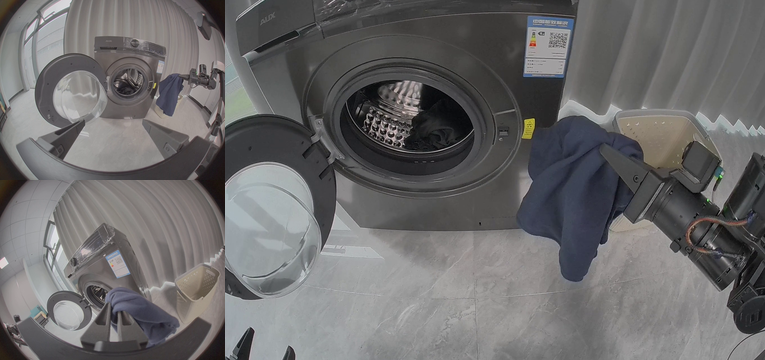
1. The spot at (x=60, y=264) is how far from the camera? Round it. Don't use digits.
seventy-nine inches
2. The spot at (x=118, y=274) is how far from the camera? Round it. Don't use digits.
ten inches
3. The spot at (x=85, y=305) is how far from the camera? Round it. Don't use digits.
nineteen inches
